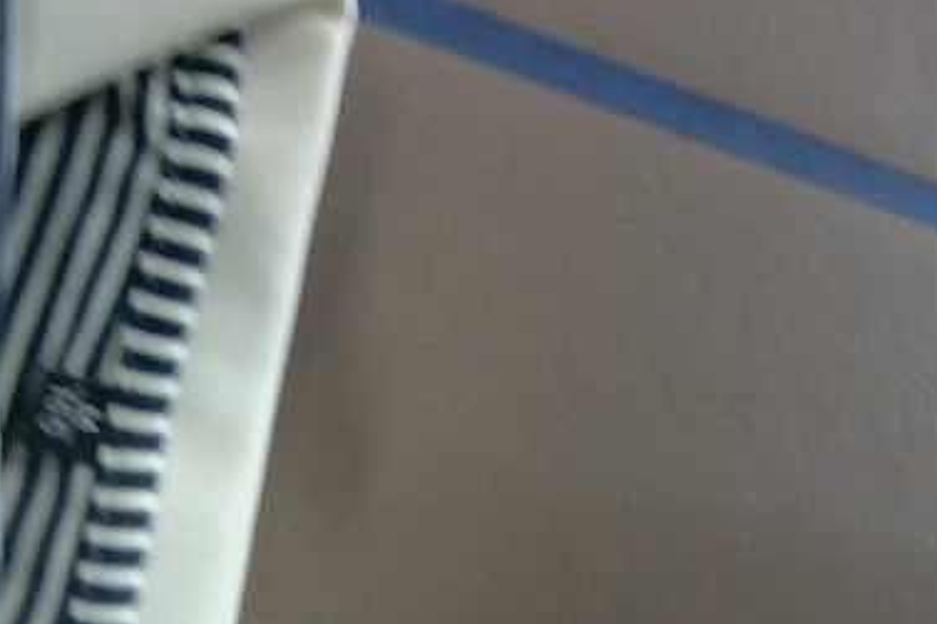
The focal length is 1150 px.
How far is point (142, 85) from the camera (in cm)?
19.6
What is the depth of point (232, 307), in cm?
20.4
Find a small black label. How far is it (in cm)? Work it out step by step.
Position in the image: (58, 411)
Opposite edges: (18, 400), (102, 430)
Size in the image = √((102 - 18)² + (430 - 400)²) = 89 px
Real size ≈ 1.5 cm
Depth = focal length × real size / size in the image = 1150 × 1.5 / 89 = 19.4 cm
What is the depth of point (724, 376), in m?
0.254
